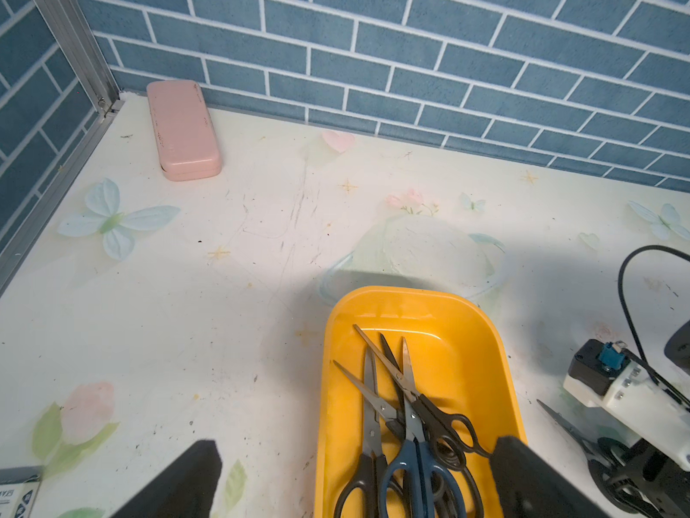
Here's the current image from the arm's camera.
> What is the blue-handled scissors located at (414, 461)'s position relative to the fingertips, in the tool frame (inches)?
The blue-handled scissors located at (414, 461) is 1.9 inches right, 5.7 inches down and 3.3 inches forward.
